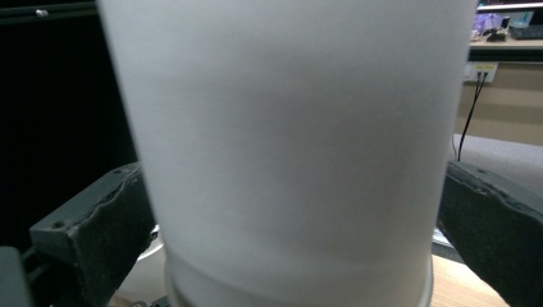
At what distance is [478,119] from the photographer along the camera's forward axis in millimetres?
1264

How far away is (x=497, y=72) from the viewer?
1146mm

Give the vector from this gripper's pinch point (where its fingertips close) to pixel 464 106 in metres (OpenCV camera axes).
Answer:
(0.876, -0.224, 1.144)

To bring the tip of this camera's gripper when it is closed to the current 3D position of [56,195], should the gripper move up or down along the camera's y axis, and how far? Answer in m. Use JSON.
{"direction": "down", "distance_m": 0.132}

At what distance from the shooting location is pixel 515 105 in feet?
3.839

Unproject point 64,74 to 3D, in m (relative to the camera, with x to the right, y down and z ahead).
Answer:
(-0.657, -0.254, 0.882)

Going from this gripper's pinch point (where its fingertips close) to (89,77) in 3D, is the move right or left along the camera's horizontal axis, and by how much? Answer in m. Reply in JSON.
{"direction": "left", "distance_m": 0.629}

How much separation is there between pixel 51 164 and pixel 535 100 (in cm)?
184.1

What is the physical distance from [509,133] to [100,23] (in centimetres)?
170.3

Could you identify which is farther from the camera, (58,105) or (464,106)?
(464,106)

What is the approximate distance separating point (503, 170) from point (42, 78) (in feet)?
7.144

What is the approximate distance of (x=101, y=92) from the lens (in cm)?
99.0

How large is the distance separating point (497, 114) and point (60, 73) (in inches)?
67.15

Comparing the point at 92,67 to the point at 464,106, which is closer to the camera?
the point at 92,67

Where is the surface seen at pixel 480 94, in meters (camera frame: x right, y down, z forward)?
(0.927, -0.265, 1.211)

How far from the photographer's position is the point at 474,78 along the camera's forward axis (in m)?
1.185

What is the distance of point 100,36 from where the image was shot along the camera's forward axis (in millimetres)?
937

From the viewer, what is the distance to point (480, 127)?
127.5 cm

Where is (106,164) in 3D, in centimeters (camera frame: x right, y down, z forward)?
(-63.1, 4.0, 106.9)

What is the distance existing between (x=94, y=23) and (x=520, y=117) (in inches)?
66.93

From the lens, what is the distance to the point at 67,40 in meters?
0.864

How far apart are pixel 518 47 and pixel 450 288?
821 millimetres

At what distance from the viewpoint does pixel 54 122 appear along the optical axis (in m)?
0.892

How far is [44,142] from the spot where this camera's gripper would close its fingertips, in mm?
1062
